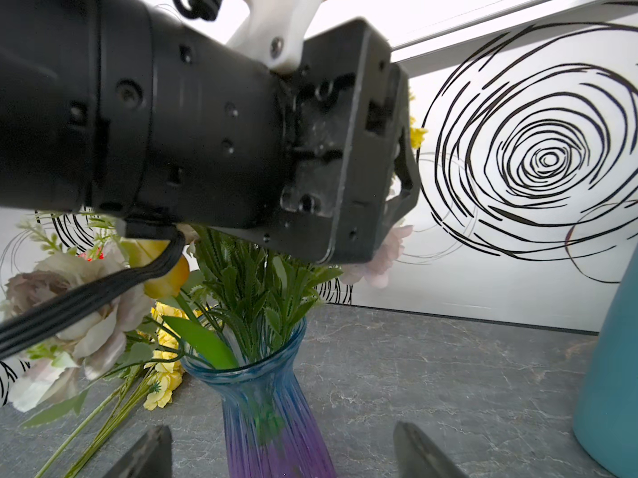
- How far must the jaws travel forward to reach the level of the vase near (628, 407)?
- about 0.123 m
- Measure the sideways offset of the vase near (628, 407) from the jaws.
- right by 0.299 m
